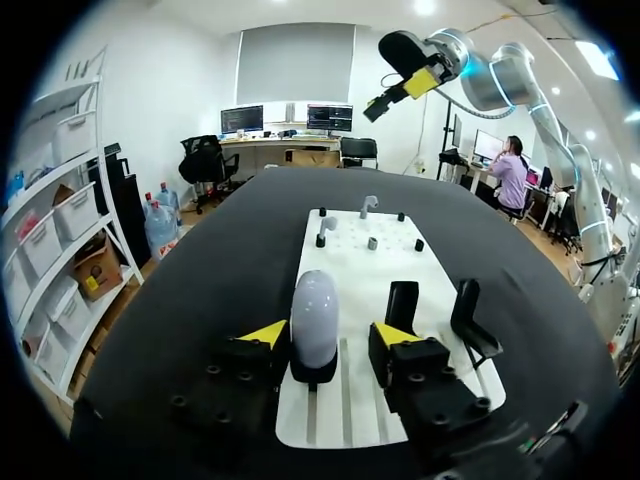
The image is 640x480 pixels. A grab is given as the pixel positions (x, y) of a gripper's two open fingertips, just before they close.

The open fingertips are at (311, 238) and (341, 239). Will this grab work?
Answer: Yes

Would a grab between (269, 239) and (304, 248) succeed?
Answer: No

